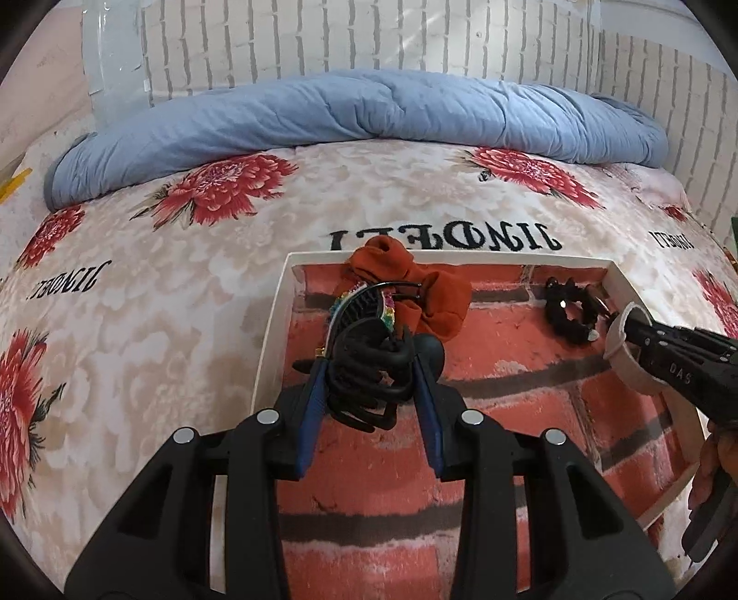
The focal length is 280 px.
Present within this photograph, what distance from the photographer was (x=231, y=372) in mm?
174

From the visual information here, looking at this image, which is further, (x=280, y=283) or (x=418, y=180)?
(x=418, y=180)

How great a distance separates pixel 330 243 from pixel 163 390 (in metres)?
0.201

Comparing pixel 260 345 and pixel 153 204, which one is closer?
pixel 260 345

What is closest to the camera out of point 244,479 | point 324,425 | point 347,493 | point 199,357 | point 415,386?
point 244,479

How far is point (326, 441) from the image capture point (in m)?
0.144

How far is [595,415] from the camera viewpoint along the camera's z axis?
145 mm

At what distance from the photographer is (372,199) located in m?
0.340

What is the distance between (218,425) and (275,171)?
404 mm

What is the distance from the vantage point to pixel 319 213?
12.51 inches

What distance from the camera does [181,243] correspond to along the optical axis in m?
0.281

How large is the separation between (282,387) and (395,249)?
0.117 m

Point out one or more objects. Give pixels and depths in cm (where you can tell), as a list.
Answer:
- white-rimmed tray (272, 333): 16.6 cm
- folded blue quilt (360, 110): 47.8 cm
- white brick wall (369, 36)
- orange scrunchie (415, 286): 18.2 cm
- rainbow comb clip (364, 304): 16.3 cm

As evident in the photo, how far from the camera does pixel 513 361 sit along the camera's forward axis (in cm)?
18.2

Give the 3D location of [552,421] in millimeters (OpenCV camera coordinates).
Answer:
(122, 85, 147)

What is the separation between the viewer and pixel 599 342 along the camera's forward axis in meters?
0.190

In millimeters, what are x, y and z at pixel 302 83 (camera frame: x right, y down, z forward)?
(-141, -449, 475)

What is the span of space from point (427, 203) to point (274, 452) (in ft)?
1.070
